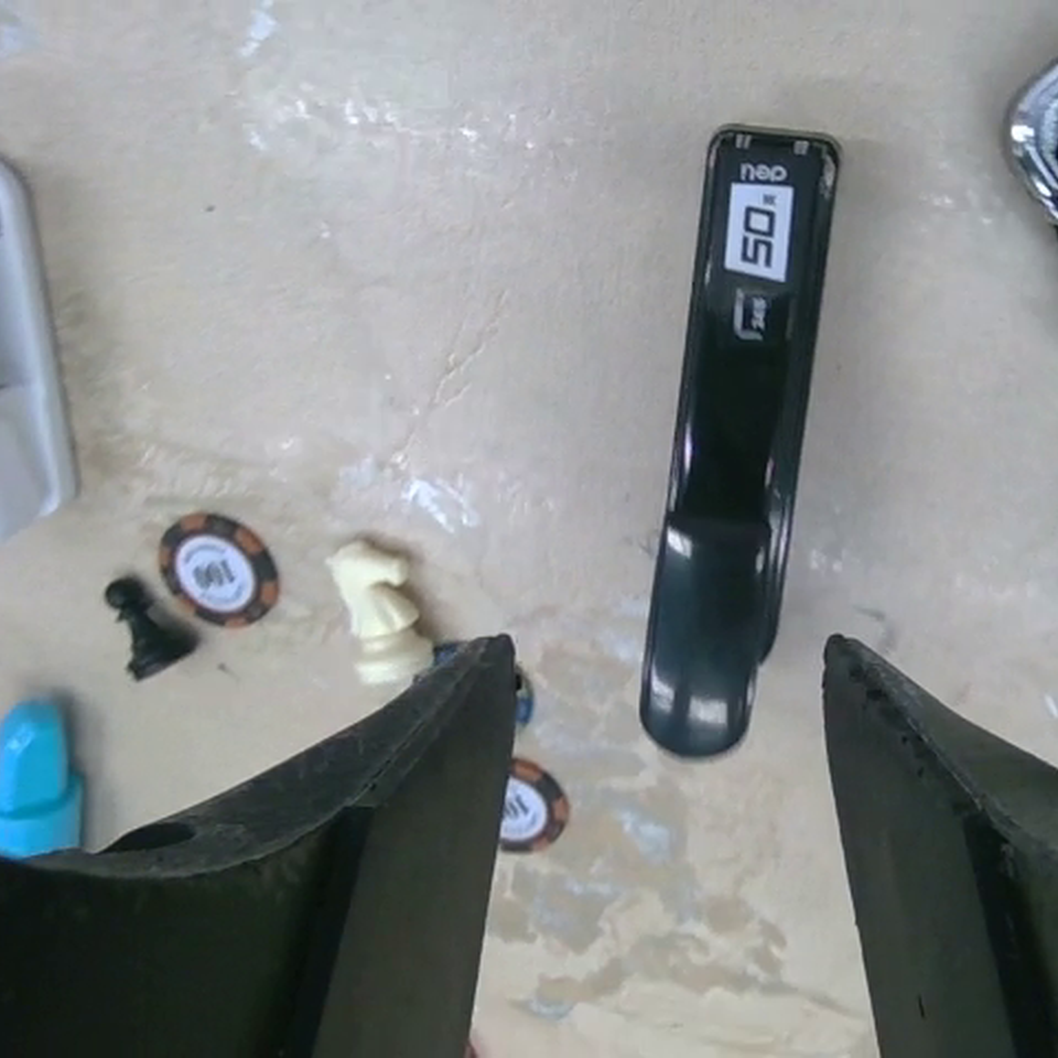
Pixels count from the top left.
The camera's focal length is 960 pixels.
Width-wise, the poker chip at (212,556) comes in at 4.0cm.
